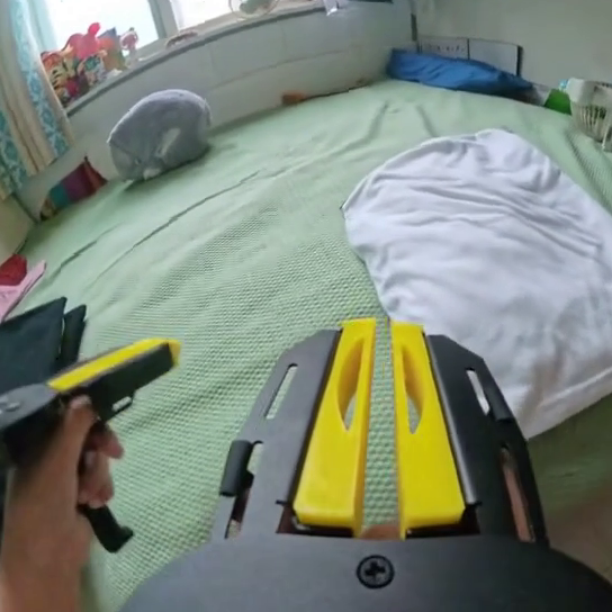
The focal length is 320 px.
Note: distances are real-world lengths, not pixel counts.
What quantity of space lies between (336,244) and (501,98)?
0.91 metres

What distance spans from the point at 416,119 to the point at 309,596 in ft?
3.07

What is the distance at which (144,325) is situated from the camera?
0.47m

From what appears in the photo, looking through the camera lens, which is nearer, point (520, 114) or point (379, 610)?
point (379, 610)

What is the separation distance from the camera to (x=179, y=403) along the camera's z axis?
0.36m

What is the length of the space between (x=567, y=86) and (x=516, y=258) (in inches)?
26.26

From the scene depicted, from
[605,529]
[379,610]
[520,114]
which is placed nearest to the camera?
[379,610]

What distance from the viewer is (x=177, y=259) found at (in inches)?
22.18

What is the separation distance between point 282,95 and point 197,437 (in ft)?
5.05

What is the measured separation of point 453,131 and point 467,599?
81.5cm

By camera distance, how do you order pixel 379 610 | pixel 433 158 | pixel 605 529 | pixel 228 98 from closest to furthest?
pixel 379 610 < pixel 605 529 < pixel 433 158 < pixel 228 98

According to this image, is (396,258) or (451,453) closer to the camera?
(451,453)

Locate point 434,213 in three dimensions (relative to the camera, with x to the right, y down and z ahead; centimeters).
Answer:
(13.3, -10.2, 31.0)

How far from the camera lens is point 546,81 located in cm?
72.1

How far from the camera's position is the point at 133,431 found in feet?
1.17

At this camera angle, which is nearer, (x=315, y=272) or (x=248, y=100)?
(x=315, y=272)

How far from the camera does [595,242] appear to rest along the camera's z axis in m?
0.24

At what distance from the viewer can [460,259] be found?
0.26 meters

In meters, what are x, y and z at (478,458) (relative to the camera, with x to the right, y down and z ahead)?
(0.038, 0.035, 0.059)

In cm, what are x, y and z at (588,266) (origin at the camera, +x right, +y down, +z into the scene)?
(27.1, -4.7, 22.4)

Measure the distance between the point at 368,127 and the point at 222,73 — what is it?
944 mm

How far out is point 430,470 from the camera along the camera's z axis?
0.06 m

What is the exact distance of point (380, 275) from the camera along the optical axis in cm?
32.9
